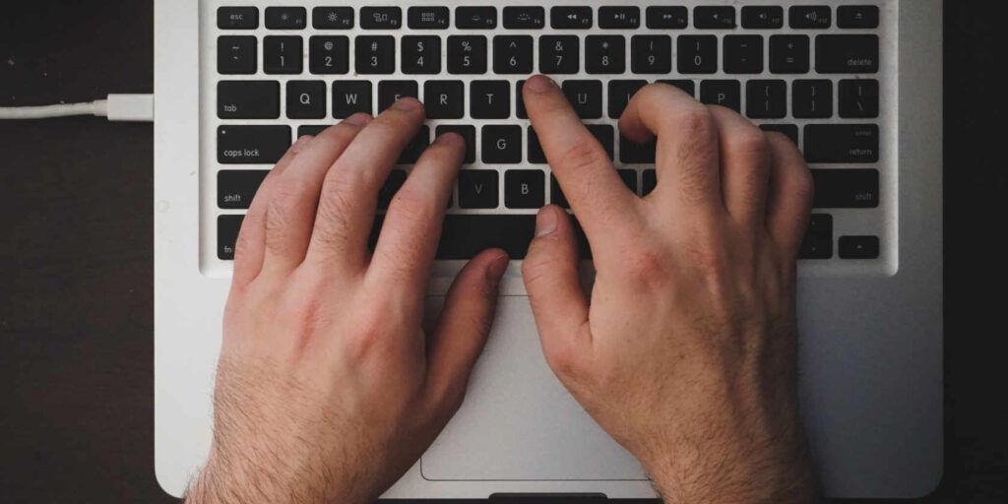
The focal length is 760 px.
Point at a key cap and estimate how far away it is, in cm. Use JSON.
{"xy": [842, 143], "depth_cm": 31.1}
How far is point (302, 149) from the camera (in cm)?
30.5
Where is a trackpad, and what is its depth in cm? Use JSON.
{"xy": [521, 417], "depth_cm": 31.7}
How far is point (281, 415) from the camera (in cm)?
30.7
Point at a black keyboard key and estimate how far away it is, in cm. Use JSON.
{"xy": [252, 144], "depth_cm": 31.1}
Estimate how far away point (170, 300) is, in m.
0.314
